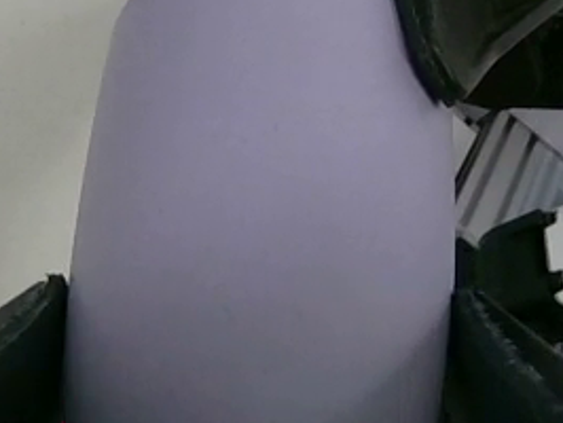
Prompt: Depth reading at the spot at (x=369, y=375) in inches? A rough figure will do. Number only.
Response: 5

Prompt: Is it the spot at (x=149, y=5) or the spot at (x=335, y=350) that's closer to the camera?
Response: spot at (x=335, y=350)

Prompt: How far off is the spot at (x=331, y=398) from whoever took this picture in inches? A rough figure will do. Number only.
Response: 5

Prompt: Measure the straight-line distance from the spot at (x=369, y=375) to the spot at (x=271, y=45). [inches] A rough figure will do. Number only.
Response: 2

